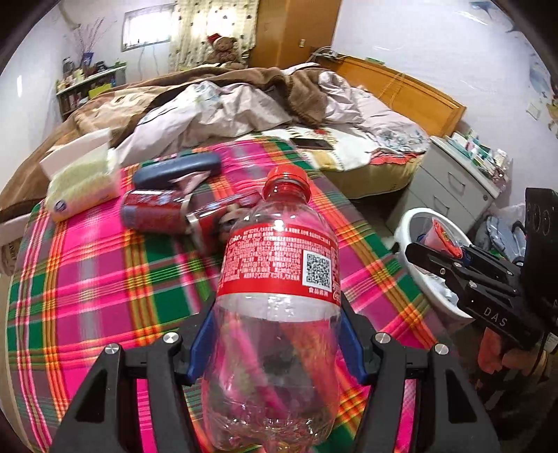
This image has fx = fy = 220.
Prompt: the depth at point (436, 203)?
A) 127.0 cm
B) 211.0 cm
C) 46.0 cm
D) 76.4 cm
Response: D

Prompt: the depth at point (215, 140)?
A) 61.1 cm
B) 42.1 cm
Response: A

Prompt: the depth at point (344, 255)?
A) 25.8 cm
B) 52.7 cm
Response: A

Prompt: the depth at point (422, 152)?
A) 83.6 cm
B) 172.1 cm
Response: A

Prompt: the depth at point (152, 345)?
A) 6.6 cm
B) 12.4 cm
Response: A

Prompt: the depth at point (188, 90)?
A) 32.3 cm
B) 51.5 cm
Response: B

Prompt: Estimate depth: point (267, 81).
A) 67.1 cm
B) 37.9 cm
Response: A

